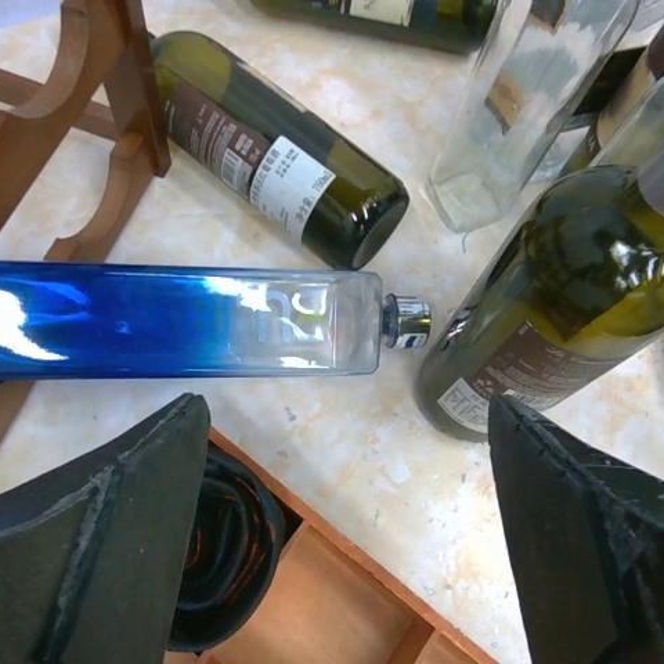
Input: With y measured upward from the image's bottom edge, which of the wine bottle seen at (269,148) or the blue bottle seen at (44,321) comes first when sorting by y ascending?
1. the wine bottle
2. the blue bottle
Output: 2.
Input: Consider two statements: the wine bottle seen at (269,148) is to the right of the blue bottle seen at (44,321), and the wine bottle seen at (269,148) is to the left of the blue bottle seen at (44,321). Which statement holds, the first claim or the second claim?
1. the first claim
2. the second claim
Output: 1.
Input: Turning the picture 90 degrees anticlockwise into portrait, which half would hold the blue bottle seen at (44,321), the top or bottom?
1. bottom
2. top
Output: 1.
